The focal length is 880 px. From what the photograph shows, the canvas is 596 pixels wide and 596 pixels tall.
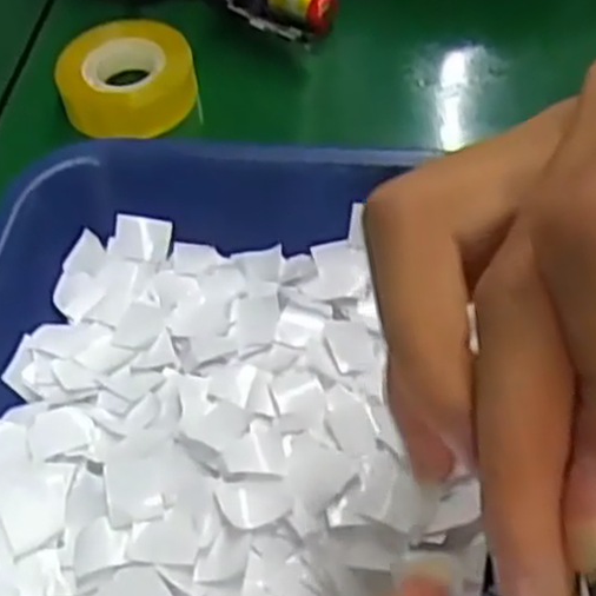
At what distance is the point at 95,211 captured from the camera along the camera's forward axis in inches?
12.50

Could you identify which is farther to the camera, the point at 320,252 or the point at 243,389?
the point at 320,252

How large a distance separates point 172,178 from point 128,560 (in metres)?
0.14

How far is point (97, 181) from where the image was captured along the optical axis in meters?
0.32

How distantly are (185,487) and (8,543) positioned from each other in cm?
5.0

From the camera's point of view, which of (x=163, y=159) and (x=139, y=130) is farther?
(x=139, y=130)

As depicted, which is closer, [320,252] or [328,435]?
[328,435]

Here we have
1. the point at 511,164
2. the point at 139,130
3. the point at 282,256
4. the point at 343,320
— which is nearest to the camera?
the point at 511,164

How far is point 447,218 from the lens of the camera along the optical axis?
15.7 centimetres

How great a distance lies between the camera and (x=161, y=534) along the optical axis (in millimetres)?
232

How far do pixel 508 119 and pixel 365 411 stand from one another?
0.18m

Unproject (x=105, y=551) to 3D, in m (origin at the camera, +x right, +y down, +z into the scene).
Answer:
(-0.051, 0.067, 0.230)

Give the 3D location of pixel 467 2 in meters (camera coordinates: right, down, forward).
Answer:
(0.083, -0.145, 0.440)

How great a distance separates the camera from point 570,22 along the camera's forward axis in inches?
17.62

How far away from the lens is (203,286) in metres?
0.30

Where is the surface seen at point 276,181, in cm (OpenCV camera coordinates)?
(-0.8, -4.1, 31.5)

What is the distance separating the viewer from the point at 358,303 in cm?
29.5

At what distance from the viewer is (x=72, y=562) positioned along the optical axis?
231 millimetres

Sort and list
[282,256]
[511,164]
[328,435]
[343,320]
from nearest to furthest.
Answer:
[511,164] < [328,435] < [343,320] < [282,256]

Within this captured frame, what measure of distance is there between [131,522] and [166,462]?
0.068 ft

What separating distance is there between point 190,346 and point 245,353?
2.0 centimetres

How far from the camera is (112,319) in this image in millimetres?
297

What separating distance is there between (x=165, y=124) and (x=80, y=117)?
0.04 meters
